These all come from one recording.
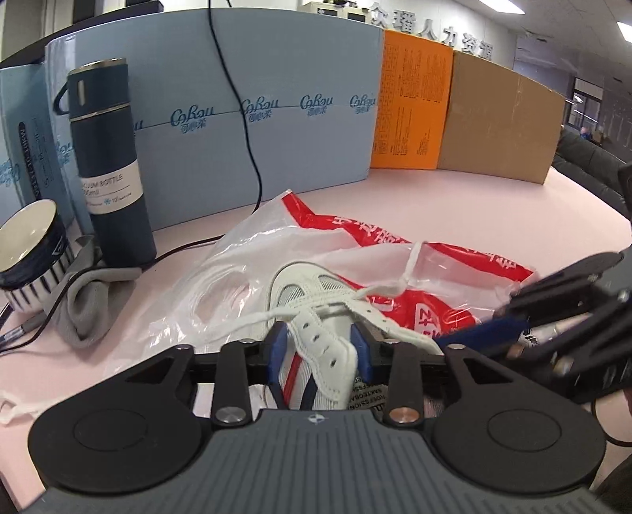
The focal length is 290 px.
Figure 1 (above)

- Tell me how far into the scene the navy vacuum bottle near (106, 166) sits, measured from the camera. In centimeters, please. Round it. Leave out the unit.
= 21
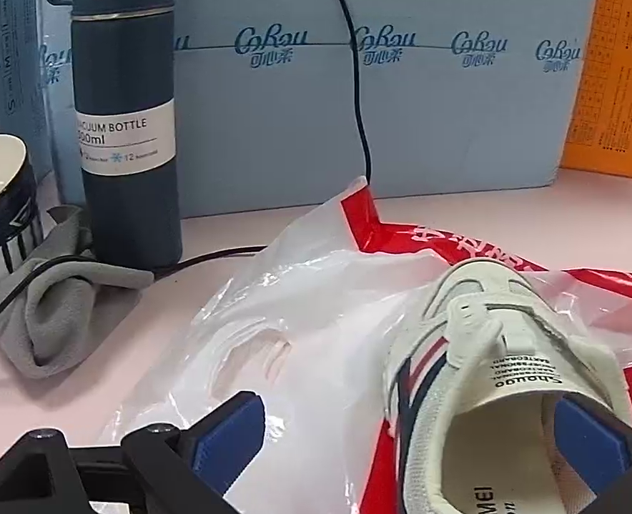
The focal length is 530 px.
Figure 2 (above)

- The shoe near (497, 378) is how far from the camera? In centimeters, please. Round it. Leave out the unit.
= 18
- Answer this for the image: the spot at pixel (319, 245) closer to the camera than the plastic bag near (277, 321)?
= Nope.
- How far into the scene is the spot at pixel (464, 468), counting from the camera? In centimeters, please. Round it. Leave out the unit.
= 19
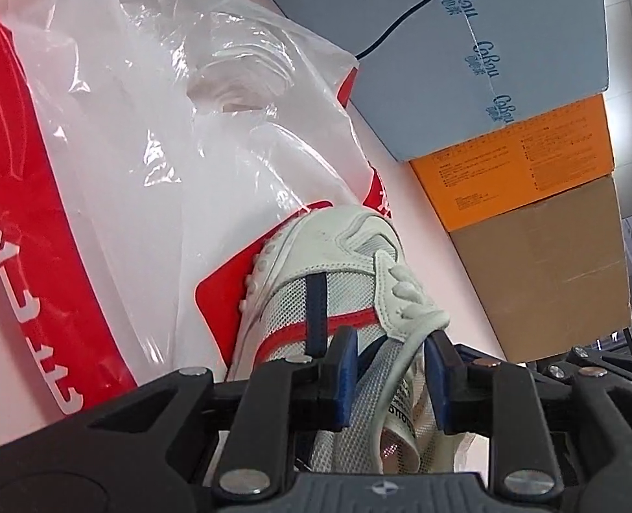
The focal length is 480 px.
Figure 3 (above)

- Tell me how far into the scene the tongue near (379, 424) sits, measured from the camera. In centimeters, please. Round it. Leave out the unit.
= 14
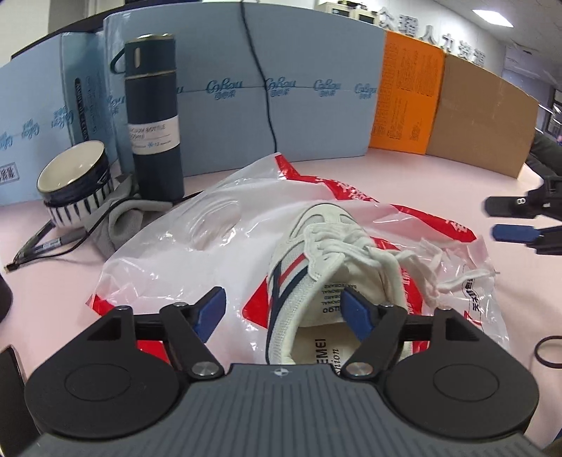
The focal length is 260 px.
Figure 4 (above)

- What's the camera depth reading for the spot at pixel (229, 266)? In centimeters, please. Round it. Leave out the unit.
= 25
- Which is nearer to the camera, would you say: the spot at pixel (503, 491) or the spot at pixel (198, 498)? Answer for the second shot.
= spot at pixel (198, 498)
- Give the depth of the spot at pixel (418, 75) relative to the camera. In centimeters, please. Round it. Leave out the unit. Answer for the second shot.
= 41
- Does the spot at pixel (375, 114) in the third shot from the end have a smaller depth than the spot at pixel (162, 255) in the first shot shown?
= Nope.
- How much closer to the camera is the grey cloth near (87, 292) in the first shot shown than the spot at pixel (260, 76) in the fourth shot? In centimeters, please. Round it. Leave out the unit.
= 16
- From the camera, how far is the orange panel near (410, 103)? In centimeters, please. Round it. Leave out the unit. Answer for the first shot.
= 51
